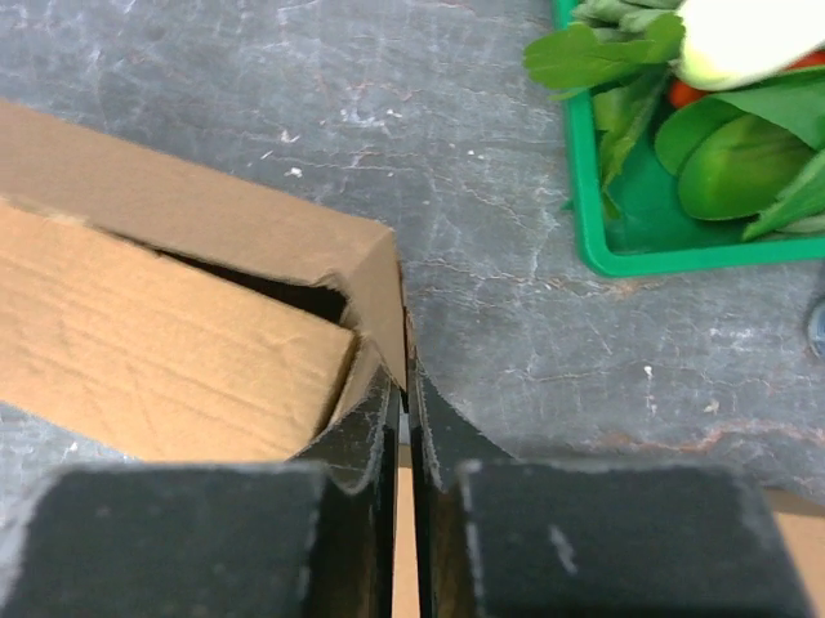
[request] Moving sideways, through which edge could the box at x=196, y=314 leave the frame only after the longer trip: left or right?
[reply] right
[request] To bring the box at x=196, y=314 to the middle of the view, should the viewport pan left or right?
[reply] left
